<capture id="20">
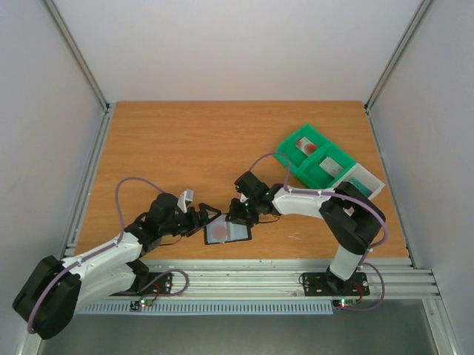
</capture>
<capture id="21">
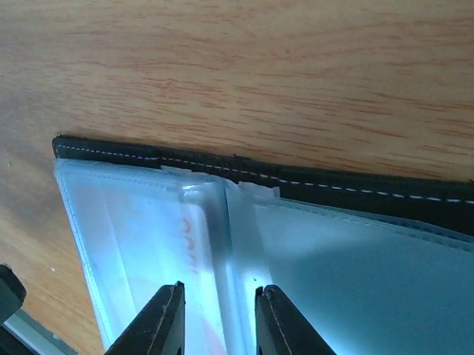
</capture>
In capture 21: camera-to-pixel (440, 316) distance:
77mm
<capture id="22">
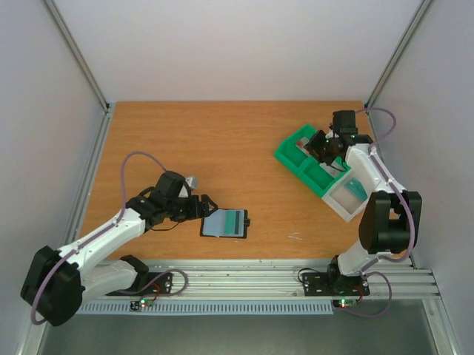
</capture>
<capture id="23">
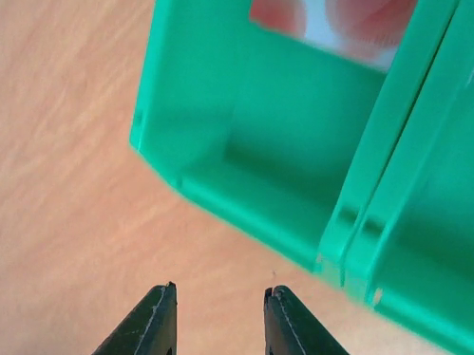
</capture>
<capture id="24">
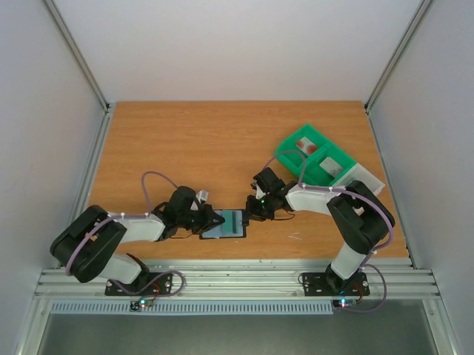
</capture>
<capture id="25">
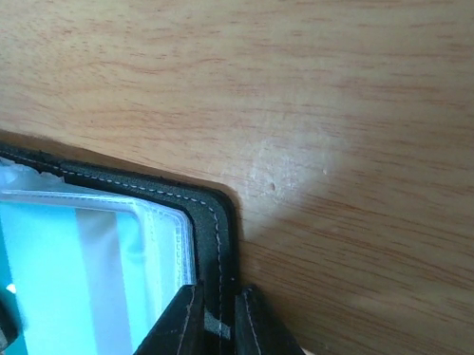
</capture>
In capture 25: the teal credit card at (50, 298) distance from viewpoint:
127mm
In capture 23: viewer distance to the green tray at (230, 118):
243mm
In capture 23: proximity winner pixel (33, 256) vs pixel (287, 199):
pixel (287, 199)
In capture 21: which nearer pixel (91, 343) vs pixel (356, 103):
pixel (356, 103)
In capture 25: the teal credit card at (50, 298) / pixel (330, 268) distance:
100mm
